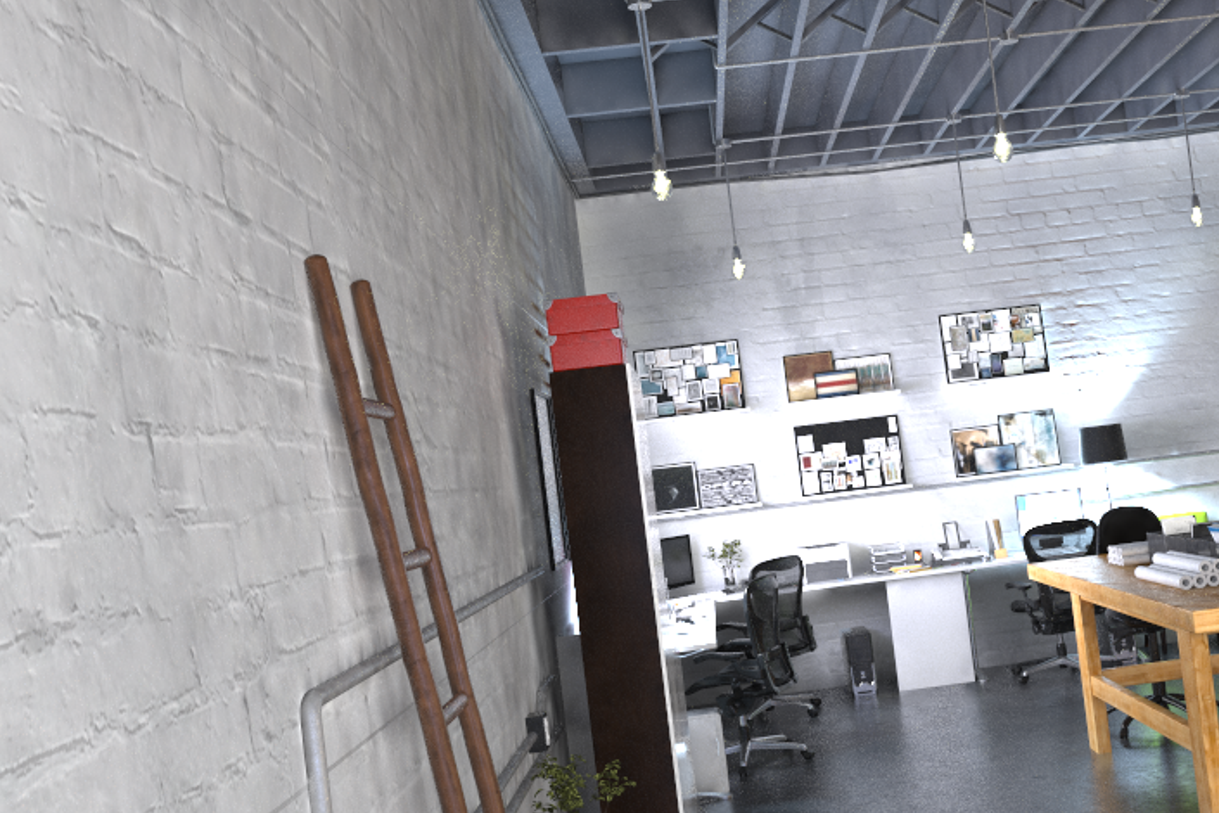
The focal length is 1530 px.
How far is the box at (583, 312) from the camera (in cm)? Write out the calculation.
Edge pixels: (545, 317), (620, 309)
True size: about 27.7 cm
Apparent size = sqrt((620 - 545)^2 + (317 - 309)^2) = 75 px
Depth = focal length * true size / apparent size = 1530 * 27.7 / 75 = 565.1 cm
